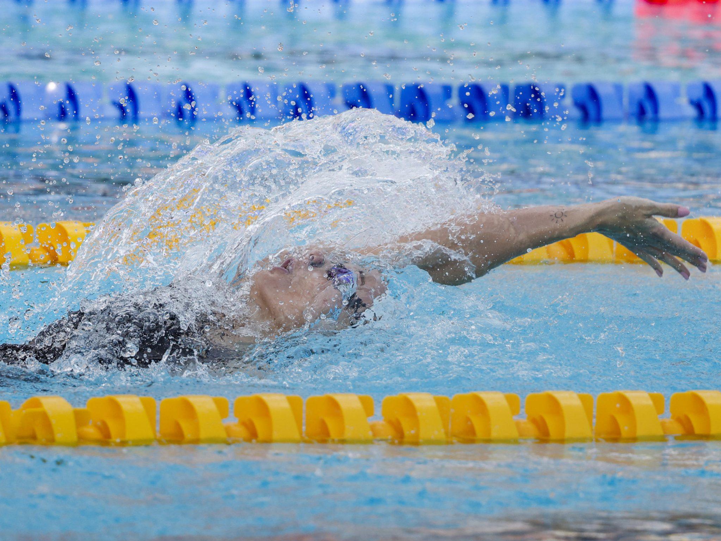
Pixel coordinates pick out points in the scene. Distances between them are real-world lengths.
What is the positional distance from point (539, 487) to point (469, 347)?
2.12m

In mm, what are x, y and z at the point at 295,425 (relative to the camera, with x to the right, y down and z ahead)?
(-150, 359, 4856)

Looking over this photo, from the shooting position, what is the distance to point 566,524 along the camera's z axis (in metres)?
3.93

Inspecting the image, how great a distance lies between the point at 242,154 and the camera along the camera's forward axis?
7245mm

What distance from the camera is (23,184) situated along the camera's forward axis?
1235cm

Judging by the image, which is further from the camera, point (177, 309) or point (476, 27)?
point (476, 27)

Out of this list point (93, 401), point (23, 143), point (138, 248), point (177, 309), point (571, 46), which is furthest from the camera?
point (571, 46)

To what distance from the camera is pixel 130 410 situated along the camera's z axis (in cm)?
476

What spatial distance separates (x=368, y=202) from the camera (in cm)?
685

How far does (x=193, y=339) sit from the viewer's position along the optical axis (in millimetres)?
5631

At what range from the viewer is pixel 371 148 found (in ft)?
23.5

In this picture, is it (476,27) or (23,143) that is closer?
(23,143)

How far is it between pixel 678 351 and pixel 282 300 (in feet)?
5.00

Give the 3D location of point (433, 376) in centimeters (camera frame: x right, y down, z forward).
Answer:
(21, 30, 590)

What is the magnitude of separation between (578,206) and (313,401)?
1.63m

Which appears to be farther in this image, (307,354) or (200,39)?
(200,39)

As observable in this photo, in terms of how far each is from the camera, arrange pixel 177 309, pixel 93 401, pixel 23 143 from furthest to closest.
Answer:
1. pixel 23 143
2. pixel 177 309
3. pixel 93 401

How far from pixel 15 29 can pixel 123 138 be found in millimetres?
11960

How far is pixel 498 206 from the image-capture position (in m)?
6.79

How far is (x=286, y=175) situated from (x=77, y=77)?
37.3 ft

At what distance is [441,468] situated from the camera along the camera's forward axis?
452 centimetres

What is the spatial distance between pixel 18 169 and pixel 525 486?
30.5ft

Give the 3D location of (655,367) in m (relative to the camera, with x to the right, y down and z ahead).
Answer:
(0.89, 0.29, 6.30)
